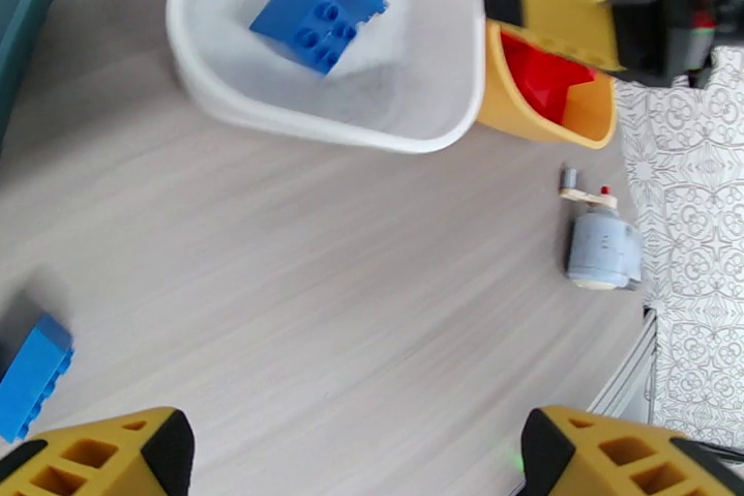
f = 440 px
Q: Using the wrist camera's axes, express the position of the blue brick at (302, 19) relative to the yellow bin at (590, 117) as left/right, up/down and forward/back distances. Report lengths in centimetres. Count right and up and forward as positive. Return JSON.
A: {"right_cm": -22.1, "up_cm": 0.4, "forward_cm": -11.9}
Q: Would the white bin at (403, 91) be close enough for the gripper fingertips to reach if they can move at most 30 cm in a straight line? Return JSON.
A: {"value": true}
